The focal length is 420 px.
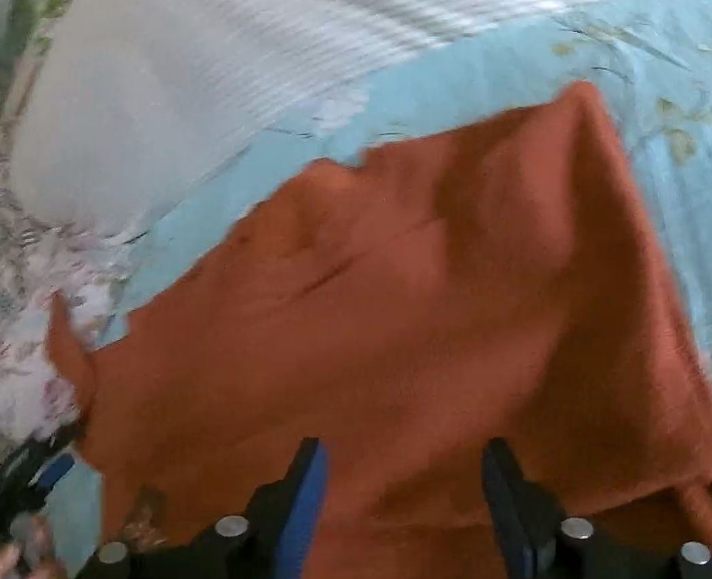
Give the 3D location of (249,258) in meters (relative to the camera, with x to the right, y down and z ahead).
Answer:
(-0.089, -0.027, 0.342)

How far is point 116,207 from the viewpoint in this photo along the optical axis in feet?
1.988

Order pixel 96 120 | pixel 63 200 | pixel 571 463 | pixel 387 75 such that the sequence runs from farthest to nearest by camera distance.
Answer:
pixel 63 200, pixel 96 120, pixel 387 75, pixel 571 463

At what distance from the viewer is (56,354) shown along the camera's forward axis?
552mm

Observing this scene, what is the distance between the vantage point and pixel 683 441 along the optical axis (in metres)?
0.093

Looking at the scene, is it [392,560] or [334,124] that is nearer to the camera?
[392,560]

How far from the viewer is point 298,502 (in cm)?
8.7

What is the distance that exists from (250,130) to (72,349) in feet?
1.380

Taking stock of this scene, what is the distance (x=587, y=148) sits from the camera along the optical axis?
0.577 feet

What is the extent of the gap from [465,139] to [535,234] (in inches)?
4.16

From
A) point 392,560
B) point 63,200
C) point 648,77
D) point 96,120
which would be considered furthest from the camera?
point 63,200

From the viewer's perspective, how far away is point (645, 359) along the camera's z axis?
0.115 meters

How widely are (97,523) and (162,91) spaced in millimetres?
500

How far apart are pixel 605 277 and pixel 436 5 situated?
32.5 centimetres

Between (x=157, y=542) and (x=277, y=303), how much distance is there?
21.4 cm

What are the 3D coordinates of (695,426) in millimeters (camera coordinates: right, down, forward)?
(105, 39, 92)

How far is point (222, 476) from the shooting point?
0.815ft

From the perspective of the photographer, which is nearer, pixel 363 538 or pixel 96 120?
pixel 363 538

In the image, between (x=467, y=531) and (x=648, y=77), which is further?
(x=648, y=77)

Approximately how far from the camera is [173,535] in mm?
248

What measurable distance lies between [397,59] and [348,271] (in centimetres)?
25.3

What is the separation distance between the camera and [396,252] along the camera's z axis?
0.840 ft

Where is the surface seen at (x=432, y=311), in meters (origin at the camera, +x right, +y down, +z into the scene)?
(0.039, 0.011, 0.214)
